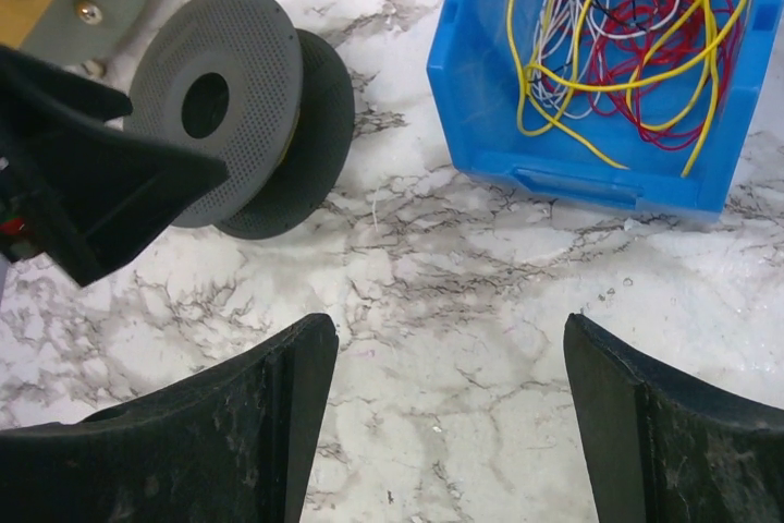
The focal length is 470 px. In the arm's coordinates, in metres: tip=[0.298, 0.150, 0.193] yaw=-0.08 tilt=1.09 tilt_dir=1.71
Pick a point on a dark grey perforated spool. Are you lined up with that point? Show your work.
Dark grey perforated spool: at (229, 38)
Spot straight below the gripper: (563, 334)
Offset right in the picture ≈ -0.237 m
Offset up in the picture ≈ 0.233 m
Picture right, in the arm's axes = (cos(yaw), sin(yaw)) = (cos(-0.08), sin(-0.08)) = (0.997, -0.080)
Picture up, in the arm's axes = (-sin(yaw), cos(yaw)) = (0.080, 0.997)
Move = offset right * picture right + offset up * picture up = -0.237 * (0.997, -0.080) + 0.233 * (0.080, 0.997) = (-0.218, 0.251) m
Target = tip + move = (0.298, 0.150) + (-0.218, 0.251) = (0.080, 0.401) m
Length of the move = sqrt((-0.218)^2 + 0.251^2) = 0.332 m
Lined up (within 0.02 m)? 0.332 >= 0.02, so no
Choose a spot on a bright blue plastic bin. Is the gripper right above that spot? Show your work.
Bright blue plastic bin: at (547, 163)
Spot straight below the gripper: (563, 334)
Offset right in the picture ≈ 0.006 m, ignoring height (the point only appears left of the landing spot because of the viewpoint)
Offset up in the picture ≈ 0.095 m
Picture right, in the arm's axes = (cos(yaw), sin(yaw)) = (cos(-0.08), sin(-0.08)) = (0.997, -0.080)
Picture up, in the arm's axes = (-sin(yaw), cos(yaw)) = (0.080, 0.997)
Move = offset right * picture right + offset up * picture up = 0.006 * (0.997, -0.080) + 0.095 * (0.080, 0.997) = (0.014, 0.094) m
Target = tip + move = (0.298, 0.150) + (0.014, 0.094) = (0.312, 0.244) m
Length of the move = sqrt(0.014^2 + 0.094^2) = 0.095 m
Lined up (within 0.02 m)? 0.095 >= 0.02, so no
